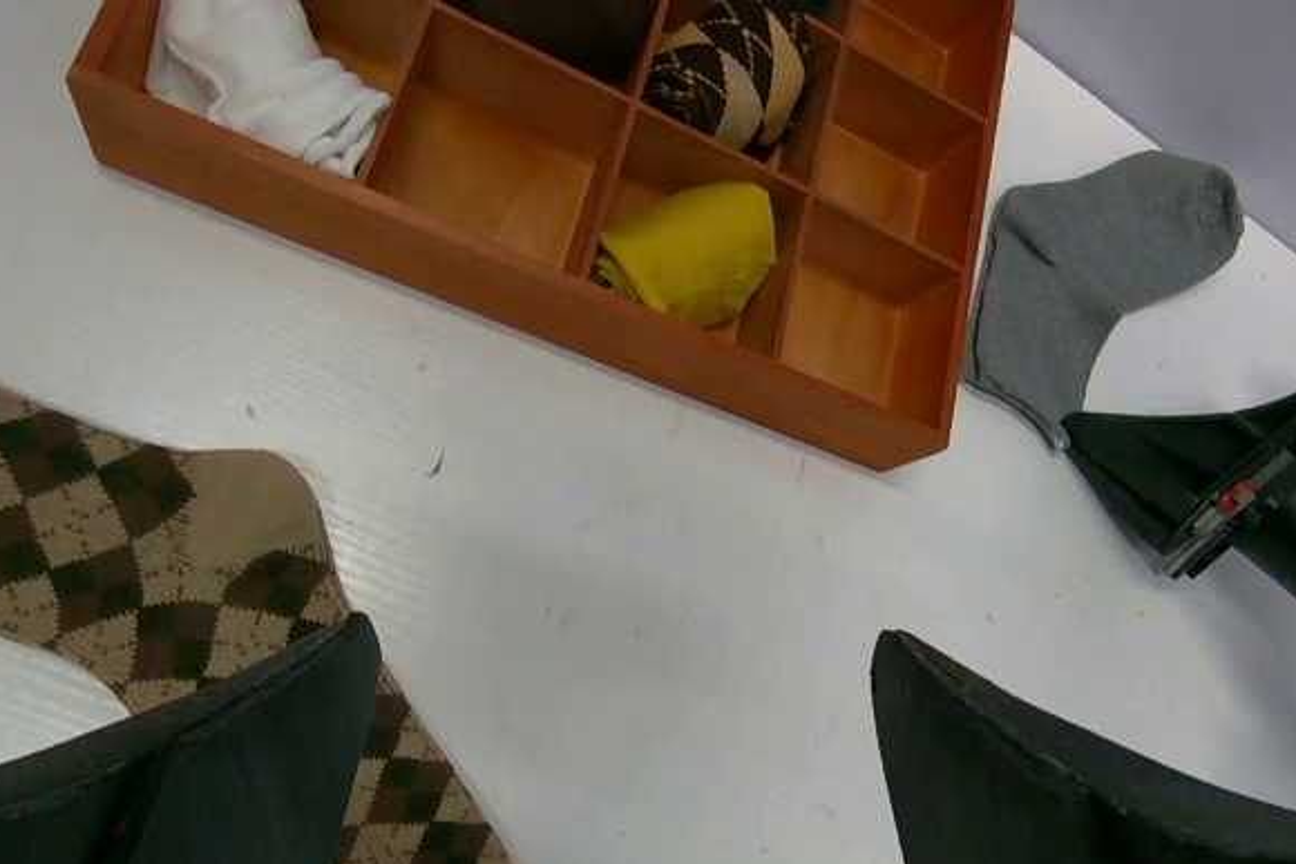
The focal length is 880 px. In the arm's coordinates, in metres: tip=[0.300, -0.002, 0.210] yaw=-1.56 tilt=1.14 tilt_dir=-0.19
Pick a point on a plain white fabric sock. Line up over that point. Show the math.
Plain white fabric sock: at (242, 65)
Spot straight below the gripper: (431, 689)
Gap right in the picture ≈ -0.087 m
Gap up in the picture ≈ 0.205 m
Picture right, in the arm's axes = (cos(yaw), sin(yaw)) = (cos(-1.56), sin(-1.56)) = (0.011, -1.000)
Picture up, in the arm's axes = (-sin(yaw), cos(yaw)) = (1.000, 0.011)
Move = gap right × picture right + gap up × picture up = -0.087 × (0.011, -1.000) + 0.205 × (1.000, 0.011) = (0.204, 0.089) m
Goal = tip + move = (0.300, -0.002) + (0.204, 0.089) = (0.504, 0.087) m
Length of the move = √(0.204² + 0.089²) = 0.223 m
Lined up to begin with (within 0.02 m)? 0.223 ≥ 0.02, so no
